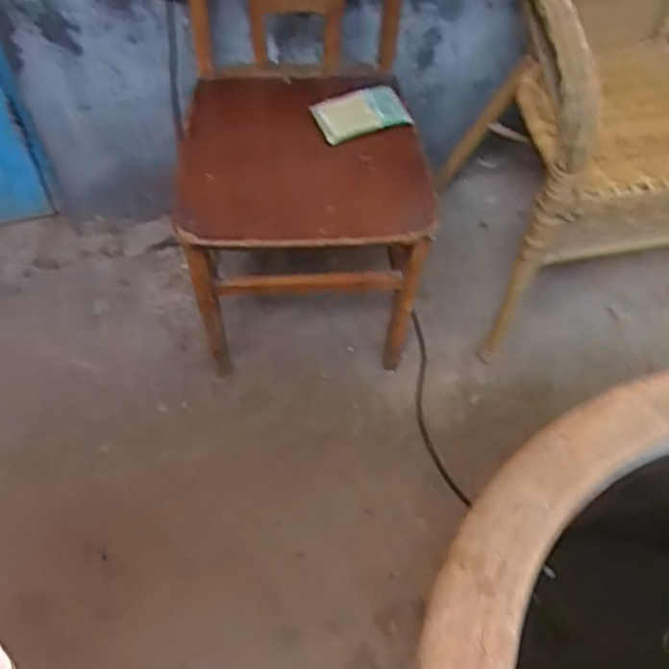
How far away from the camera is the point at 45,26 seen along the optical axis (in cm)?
101.9

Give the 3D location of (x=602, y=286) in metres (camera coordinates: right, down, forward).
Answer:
(0.565, -0.100, 1.359)

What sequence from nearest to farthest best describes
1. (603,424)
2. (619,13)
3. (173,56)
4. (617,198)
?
(603,424) < (617,198) < (173,56) < (619,13)

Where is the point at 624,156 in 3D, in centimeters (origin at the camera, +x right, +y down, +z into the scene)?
(47.7, -29.3, 105.9)

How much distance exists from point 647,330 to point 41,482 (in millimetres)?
1252

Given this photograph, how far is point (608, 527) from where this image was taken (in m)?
0.760

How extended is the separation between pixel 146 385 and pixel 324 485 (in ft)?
1.249

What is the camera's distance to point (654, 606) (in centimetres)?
75.2

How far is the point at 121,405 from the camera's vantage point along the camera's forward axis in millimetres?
1157

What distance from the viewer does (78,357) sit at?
119.3 cm

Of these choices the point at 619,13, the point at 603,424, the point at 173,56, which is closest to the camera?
the point at 603,424

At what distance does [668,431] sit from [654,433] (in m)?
0.012

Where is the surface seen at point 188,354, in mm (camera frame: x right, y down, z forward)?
(-279, 38, 1234)

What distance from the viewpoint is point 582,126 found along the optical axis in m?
0.833

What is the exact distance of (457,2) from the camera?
119.0 cm

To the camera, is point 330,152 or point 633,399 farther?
point 330,152

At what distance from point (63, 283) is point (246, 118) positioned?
58.1cm

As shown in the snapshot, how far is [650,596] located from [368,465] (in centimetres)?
47.9

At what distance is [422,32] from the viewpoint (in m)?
1.261

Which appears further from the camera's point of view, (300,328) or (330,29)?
(300,328)

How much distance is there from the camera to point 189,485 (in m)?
1.061

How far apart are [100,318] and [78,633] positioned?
0.569 metres

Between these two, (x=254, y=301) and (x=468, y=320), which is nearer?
(x=254, y=301)
